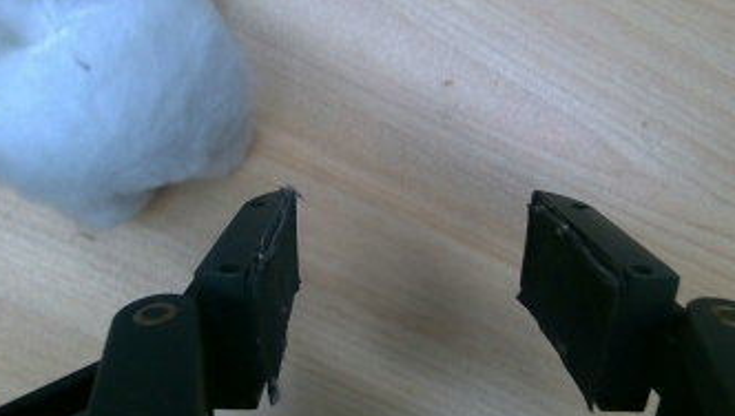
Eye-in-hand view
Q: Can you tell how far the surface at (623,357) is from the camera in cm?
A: About 7.5 centimetres
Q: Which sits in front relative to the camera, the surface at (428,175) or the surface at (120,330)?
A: The surface at (120,330)
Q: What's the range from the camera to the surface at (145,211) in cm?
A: About 12.5 centimetres
